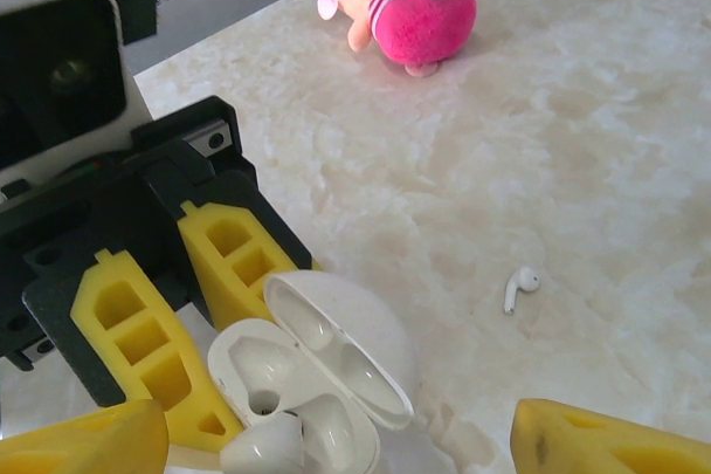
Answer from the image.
If a box is put right beside the pink soft toy on its left-hand side in the picture, is it horizontally closer to the loose white earbud @ (524, 283) than the pink soft toy is? -> no
Treated as a south-up map, would the loose white earbud @ (524, 283) lie to the north of the pink soft toy? -> yes
Sweeping the gripper from the image's left edge toward its right edge, which object does it meet first, the loose white earbud @ (524, 283) or the pink soft toy? -> the pink soft toy
